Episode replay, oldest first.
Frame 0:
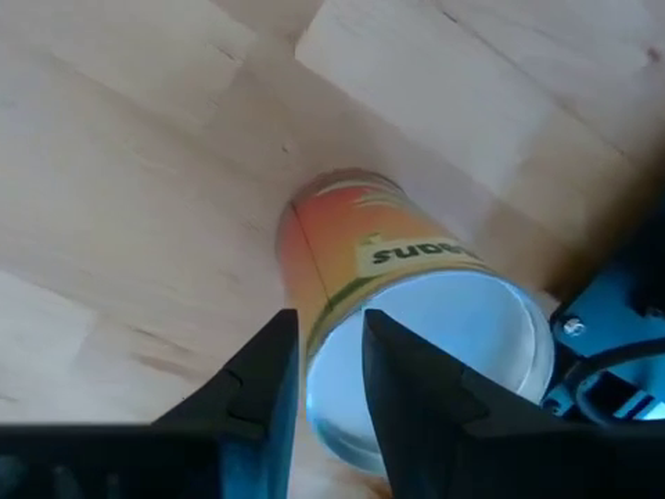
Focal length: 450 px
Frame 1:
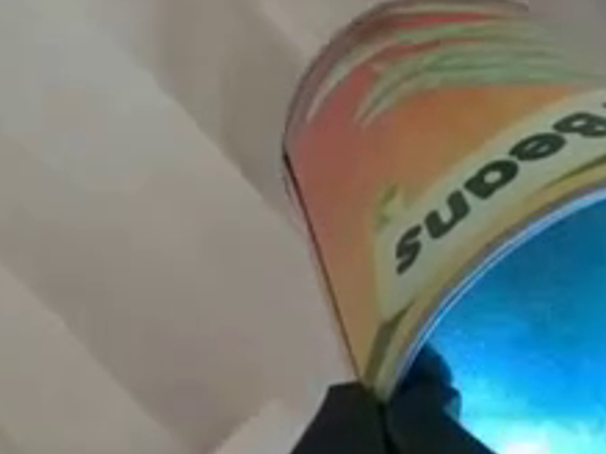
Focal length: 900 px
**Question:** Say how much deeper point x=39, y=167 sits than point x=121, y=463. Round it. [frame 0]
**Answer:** 14 cm

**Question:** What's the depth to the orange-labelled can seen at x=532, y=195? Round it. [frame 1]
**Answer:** 10 cm

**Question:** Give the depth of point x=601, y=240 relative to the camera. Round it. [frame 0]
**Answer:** 23 cm

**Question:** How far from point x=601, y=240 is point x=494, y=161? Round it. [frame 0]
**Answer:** 7 cm

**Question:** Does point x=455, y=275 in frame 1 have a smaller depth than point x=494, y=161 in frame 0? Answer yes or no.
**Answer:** yes

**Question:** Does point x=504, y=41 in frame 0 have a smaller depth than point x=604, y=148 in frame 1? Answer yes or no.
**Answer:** no

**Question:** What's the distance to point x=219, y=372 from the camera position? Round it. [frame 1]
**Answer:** 36 cm

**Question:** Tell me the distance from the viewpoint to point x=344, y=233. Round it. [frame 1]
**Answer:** 12 cm

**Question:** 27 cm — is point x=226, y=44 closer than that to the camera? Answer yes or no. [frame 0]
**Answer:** yes

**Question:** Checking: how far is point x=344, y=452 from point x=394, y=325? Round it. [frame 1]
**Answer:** 2 cm

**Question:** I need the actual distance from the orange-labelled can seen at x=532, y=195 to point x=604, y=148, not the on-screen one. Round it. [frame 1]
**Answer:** 1 cm

